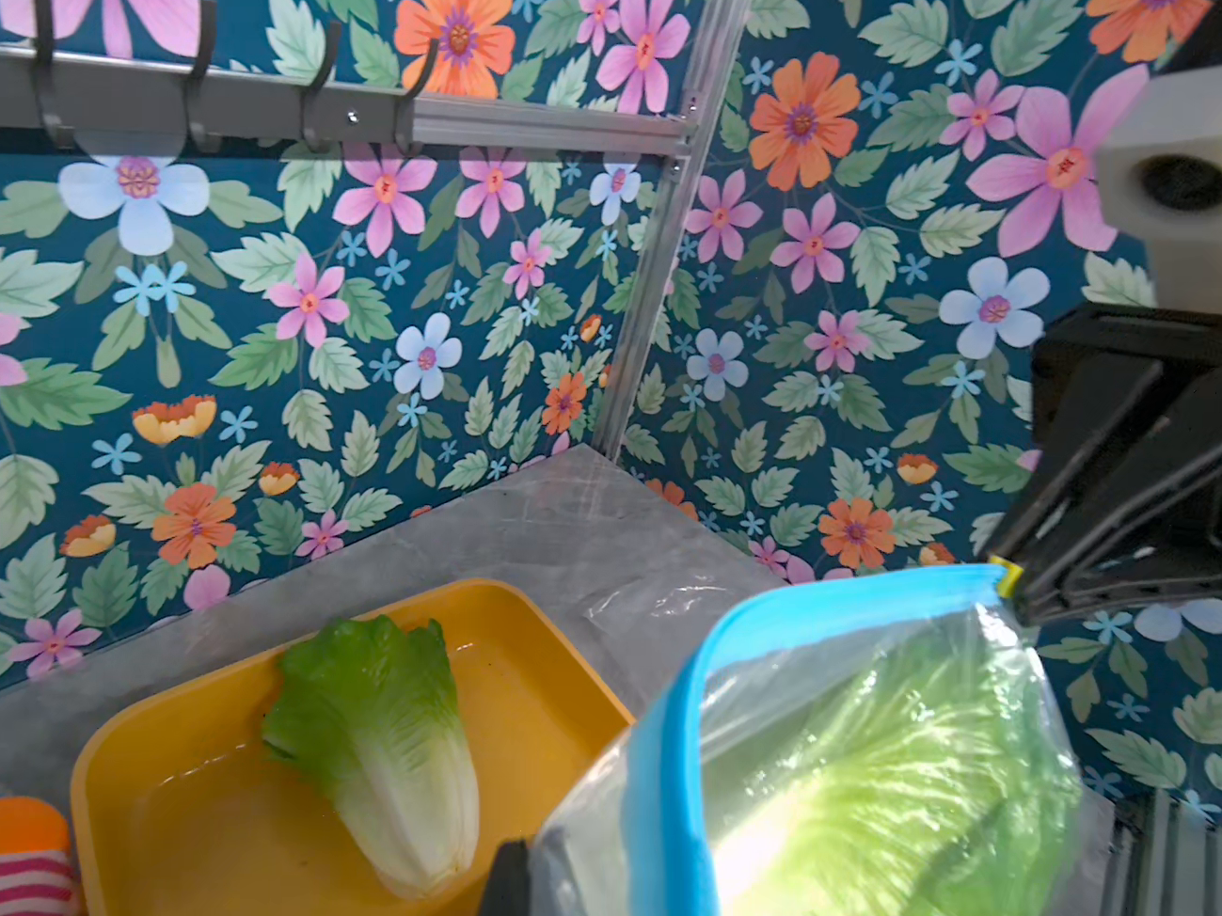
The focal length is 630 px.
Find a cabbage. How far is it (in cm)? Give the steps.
Pixel: (360, 724)
Edge pixels: (303, 776), (465, 740)
Span in pixels = sqrt((465 - 303)^2 + (776 - 740)^2) = 166 px
Physical span: about 11.2 cm
Distance = focal length * physical span / span in pixels = 630 * 11.2 / 166 = 42.5 cm
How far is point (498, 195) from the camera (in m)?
0.61
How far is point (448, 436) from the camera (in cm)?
73.6
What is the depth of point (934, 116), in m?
0.58
